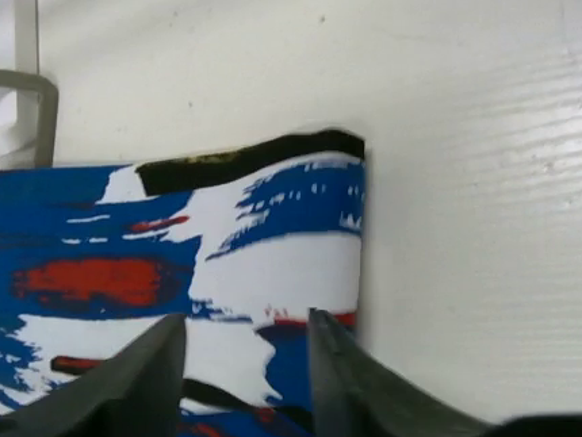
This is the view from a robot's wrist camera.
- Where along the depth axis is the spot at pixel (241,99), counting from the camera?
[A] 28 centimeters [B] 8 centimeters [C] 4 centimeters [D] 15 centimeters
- [A] 28 centimeters
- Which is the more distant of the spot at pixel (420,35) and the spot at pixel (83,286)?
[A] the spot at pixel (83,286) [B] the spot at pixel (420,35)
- [A] the spot at pixel (83,286)
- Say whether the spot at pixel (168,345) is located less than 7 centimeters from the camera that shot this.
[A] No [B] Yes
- [A] No
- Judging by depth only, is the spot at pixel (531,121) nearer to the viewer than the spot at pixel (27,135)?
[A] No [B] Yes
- [B] Yes
